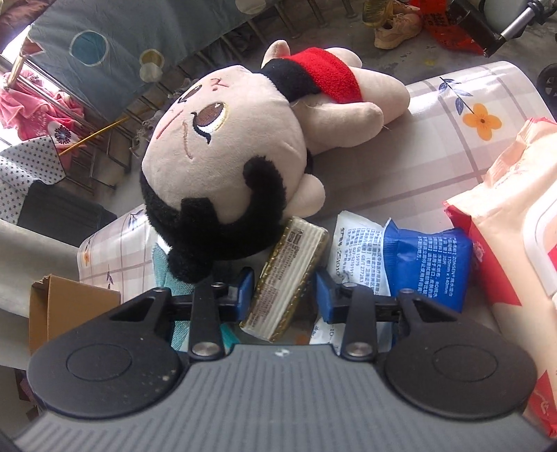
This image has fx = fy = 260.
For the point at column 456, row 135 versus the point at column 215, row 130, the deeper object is the point at column 456, row 135.
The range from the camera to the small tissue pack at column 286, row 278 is 11.8 centimeters.
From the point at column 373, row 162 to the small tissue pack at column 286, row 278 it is 11.4 centimeters.
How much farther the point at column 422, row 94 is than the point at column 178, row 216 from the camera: 5.2 centimeters.
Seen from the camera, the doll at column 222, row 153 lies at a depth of 11.8 centimeters.
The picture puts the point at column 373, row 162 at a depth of 18.2 centimeters.
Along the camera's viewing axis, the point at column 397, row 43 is 71.0 centimeters out.
